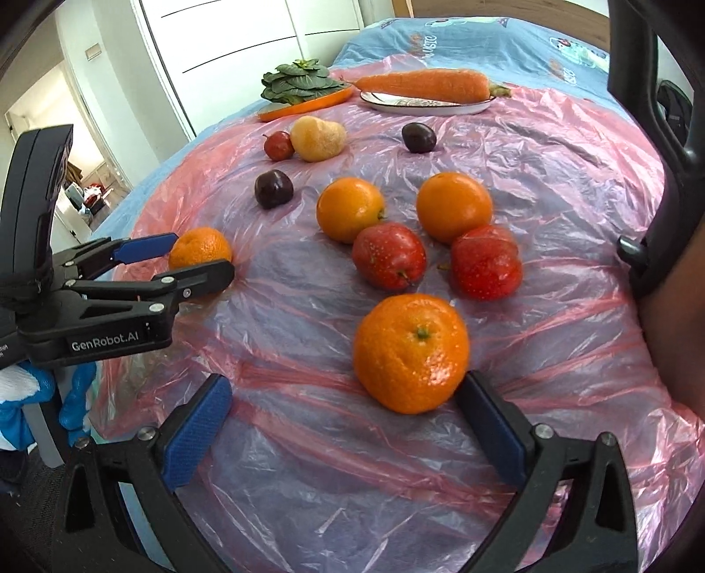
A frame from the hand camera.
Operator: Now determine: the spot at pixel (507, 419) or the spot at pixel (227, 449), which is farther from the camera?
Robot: the spot at pixel (227, 449)
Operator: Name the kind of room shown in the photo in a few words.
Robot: A bedroom
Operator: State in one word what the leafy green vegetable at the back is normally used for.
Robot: Eating
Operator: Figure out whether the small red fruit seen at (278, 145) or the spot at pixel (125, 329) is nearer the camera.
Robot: the spot at pixel (125, 329)
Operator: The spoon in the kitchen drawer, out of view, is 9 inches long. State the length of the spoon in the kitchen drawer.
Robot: The spoon in the kitchen drawer is 9 inches long.
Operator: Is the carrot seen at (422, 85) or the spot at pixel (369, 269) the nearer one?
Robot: the spot at pixel (369, 269)
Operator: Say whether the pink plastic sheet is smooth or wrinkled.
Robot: The pink plastic sheet is wrinkled.
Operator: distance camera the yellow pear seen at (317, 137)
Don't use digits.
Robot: two hundred seven millimetres
